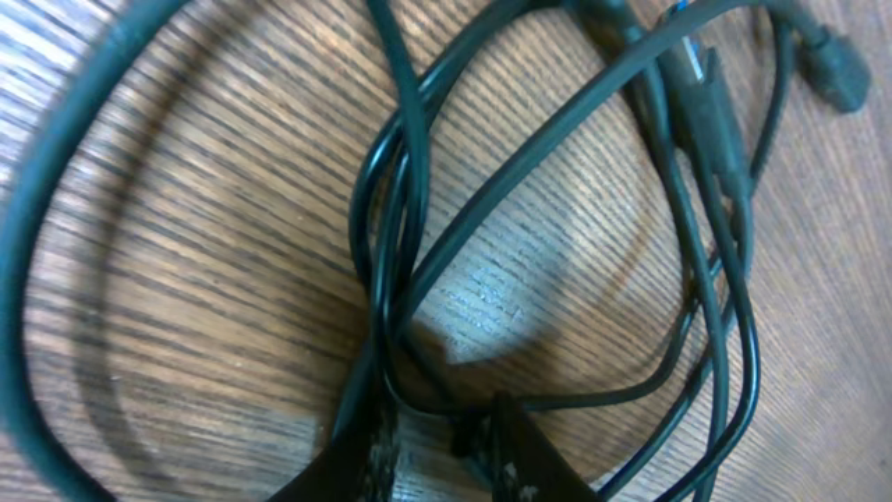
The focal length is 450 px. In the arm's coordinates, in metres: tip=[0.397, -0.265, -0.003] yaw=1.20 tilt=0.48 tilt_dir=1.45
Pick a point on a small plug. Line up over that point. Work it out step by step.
Small plug: at (834, 70)
Going straight down, the gripper lands at: (431, 398)
Error right in the image ~ 0.113 m
Error up in the image ~ 0.071 m
Image right, in the arm's axes = (cos(yaw), sin(yaw)) = (cos(1.20), sin(1.20)) = (0.362, 0.932)
Image up, in the arm's axes = (-sin(yaw), cos(yaw)) = (-0.932, 0.362)
Move = error right * image right + error up * image up = 0.113 * (0.362, 0.932) + 0.071 * (-0.932, 0.362) = (-0.025, 0.131) m
Target = tip + move = (0.397, -0.265) + (-0.025, 0.131) = (0.372, -0.134) m
Distance to move = sqrt((-0.025)**2 + 0.131**2) = 0.133 m
Lined up already (within 0.02 m)? 0.133 >= 0.02, so no
